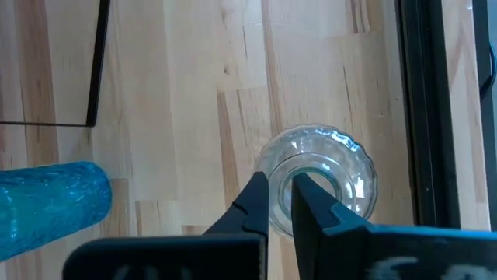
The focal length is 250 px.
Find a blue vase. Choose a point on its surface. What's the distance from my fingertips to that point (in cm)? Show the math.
Where the fingertips would meet: pixel (278, 182), depth ≈ 10.9 cm
Blue vase: pixel (56, 197), depth ≈ 19.0 cm
Ahead = object depth − fingertip depth = 19.0 − 10.9 = 8.1 cm
Right of the fingertips ≈ -16.2 cm
Down from the fingertips ≈ 2.5 cm
Distance = √(ahead² + right² + down²) = √(8.1² + (-16.2)² + 2.5²) = 18.3 cm
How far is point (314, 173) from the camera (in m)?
0.117
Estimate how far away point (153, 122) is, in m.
0.218
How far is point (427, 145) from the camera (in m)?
0.159
